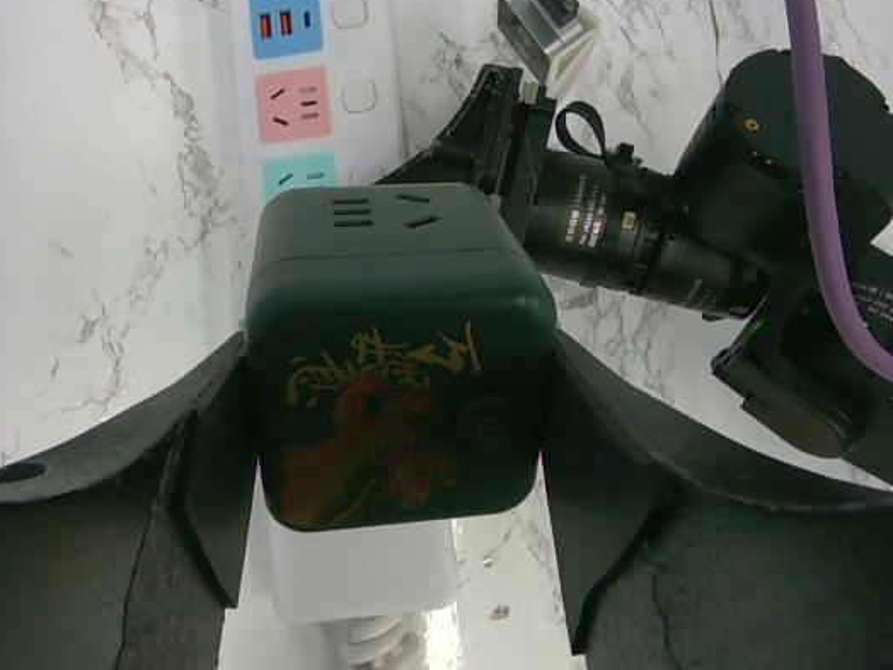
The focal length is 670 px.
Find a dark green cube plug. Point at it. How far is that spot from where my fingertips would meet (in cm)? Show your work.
Where the fingertips would meet: pixel (404, 347), depth ~ 14.9 cm
Dark green cube plug: pixel (399, 311), depth ~ 11.2 cm
Forward = object depth - fingertip depth = 11.2 - 14.9 = -3.7 cm
Right of the fingertips ~ 0.0 cm
Down from the fingertips ~ -1.1 cm
Total distance = sqrt(forward**2 + right**2 + down**2) = sqrt((-3.7)**2 + 0.0**2 + (-1.1)**2) = 3.9 cm
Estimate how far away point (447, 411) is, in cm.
12.0
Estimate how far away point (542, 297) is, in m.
0.119
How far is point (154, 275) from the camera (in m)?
0.320
